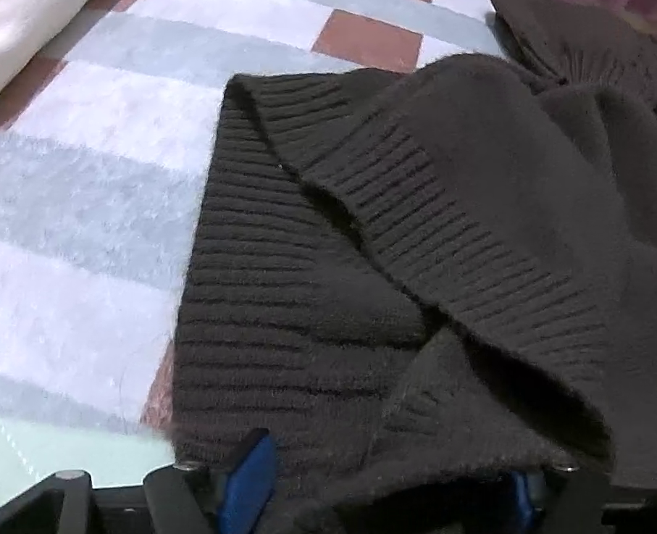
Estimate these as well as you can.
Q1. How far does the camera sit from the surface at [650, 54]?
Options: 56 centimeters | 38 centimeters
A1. 38 centimeters

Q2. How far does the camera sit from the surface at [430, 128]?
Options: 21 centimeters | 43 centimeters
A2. 21 centimeters

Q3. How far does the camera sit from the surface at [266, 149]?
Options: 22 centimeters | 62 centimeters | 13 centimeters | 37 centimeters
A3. 22 centimeters

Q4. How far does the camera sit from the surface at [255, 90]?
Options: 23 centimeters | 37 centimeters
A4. 23 centimeters

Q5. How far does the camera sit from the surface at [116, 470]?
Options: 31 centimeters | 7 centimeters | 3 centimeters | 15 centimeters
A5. 15 centimeters

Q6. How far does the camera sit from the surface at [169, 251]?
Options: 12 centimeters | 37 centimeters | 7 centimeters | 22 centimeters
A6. 22 centimeters

